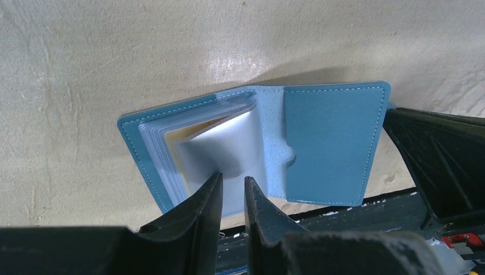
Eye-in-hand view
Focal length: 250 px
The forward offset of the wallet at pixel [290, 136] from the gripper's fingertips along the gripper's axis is 3 cm.
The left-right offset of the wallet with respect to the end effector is 4 cm right.
